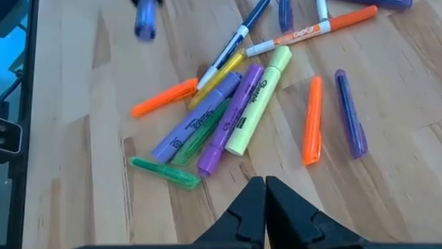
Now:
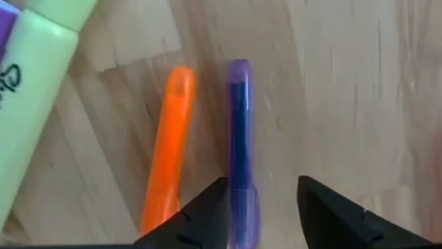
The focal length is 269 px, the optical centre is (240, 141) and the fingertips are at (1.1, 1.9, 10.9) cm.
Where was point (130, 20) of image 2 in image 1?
[295, 69]
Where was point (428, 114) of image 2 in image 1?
out of view
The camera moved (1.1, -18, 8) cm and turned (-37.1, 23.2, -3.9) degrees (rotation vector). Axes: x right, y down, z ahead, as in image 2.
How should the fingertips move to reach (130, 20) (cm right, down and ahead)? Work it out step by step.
In image 1: (295, 69)
Lens distortion: small
With the camera's turn undone = (295, 69) rotated by (37.1, -23.2, 3.9) degrees = (195, -202)
Disparity in y = -202 - 20 = -222 px
Pixels from centre = -202 - 141 = -343 px
Depth = (focal length · move down - pixels from centre · move ahead) / disparity = (269 · (-18) - (-343) · 8) / (-222) = (-4842 - (-2744)) / (-222) = -2098 / (-222) = 9.5 cm
Right of the camera = (x - centre x) · depth / focal length = (130 - 240) · 9.5 / 269 = -3.9 cm
Down from the camera = (y - centre y) · depth / focal length = (20 - 141) · 9.5 / 269 = -4.3 cm
Offset = (right, down, depth) - fingertips = (-3.9, -4.3, 9.5) - (1.1, 1.9, 10.9) = (-5.0, -6.2, -1.4) cm
Is that point where the fingertips would close? no
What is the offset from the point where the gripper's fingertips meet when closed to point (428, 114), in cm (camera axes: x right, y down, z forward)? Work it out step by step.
In image 1: out of view, so can't triangulate
Depth ≈ 12.4 cm
Right of the camera = (x - centre x) · depth / focal length = (428 - 240) · 12.4 / 269 = 8.7 cm
Down from the camera = (y - centre y) · depth / focal length = (114 - 141) · 12.4 / 269 = -1.2 cm
Offset = (right, down, depth) - fingertips = (8.7, -1.2, 12.4) - (1.1, 1.9, 10.9) = (7.6, -3.1, 1.5) cm
Is that point where the fingertips would close? no
